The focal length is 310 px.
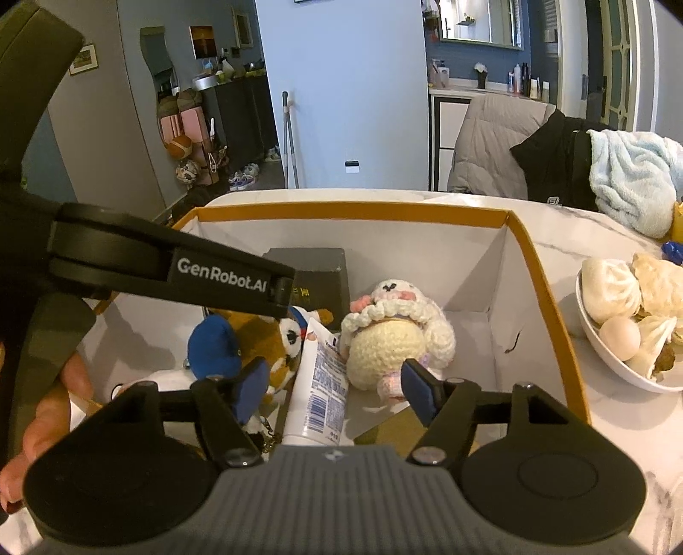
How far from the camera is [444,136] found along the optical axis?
5.388 feet

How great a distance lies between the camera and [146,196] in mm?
2181

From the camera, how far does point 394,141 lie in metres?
1.721

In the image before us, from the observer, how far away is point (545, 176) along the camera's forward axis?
64.8cm

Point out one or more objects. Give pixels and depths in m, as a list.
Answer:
- white tube (318,383): 0.216 m
- plush (238,340): 0.180 m
- bunny (397,337): 0.201 m

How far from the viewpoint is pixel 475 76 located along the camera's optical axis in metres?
1.715

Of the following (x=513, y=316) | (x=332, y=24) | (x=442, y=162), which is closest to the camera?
(x=513, y=316)

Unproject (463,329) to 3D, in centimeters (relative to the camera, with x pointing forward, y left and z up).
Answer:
(28.4, -11.8, -3.7)

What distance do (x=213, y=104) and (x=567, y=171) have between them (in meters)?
2.793

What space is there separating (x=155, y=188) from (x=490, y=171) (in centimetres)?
248.4

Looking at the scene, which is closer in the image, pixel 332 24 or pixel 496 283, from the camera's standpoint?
pixel 496 283

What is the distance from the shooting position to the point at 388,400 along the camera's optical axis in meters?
0.199

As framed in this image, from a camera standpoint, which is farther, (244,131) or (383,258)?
(244,131)

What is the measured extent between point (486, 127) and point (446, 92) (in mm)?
1000

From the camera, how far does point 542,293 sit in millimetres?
163

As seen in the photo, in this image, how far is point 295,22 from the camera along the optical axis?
4.372 feet

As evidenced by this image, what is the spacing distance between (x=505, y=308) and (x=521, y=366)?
64mm

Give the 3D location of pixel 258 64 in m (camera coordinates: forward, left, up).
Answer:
(2.807, 0.863, 2.474)
